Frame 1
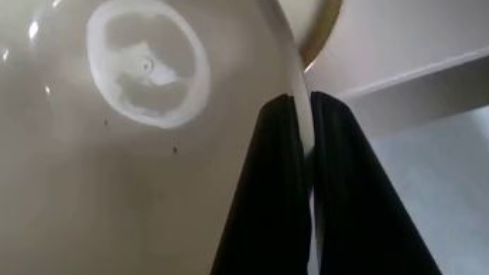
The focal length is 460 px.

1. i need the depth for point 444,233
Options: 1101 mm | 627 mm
627 mm
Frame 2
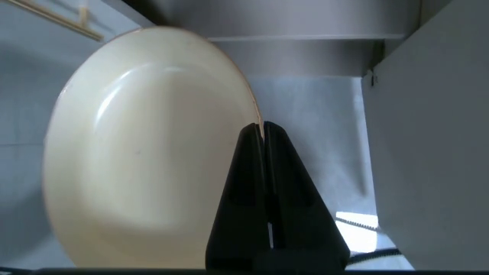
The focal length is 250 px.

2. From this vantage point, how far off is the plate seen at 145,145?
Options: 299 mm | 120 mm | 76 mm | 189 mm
189 mm
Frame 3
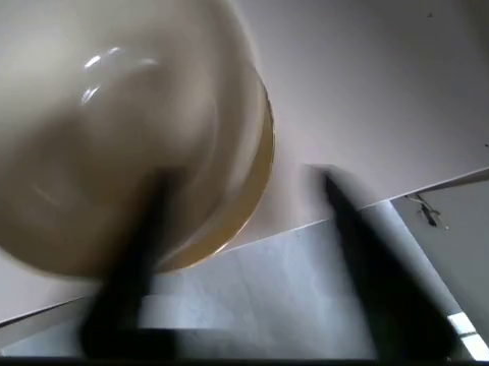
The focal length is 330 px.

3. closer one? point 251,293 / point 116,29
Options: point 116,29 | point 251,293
point 116,29
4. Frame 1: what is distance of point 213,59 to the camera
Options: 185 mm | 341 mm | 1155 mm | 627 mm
185 mm
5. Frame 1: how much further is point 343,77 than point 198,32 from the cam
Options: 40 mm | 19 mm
40 mm
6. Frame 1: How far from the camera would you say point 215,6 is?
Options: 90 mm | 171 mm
171 mm
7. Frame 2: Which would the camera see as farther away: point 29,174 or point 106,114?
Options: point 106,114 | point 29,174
point 29,174
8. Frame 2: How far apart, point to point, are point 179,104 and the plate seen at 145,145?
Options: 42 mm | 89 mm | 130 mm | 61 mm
42 mm
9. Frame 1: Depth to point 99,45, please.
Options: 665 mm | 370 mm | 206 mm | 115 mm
206 mm
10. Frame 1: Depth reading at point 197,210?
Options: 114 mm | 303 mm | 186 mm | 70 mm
186 mm
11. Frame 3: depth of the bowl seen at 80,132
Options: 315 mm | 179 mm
179 mm
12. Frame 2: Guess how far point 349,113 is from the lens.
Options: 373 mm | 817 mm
817 mm
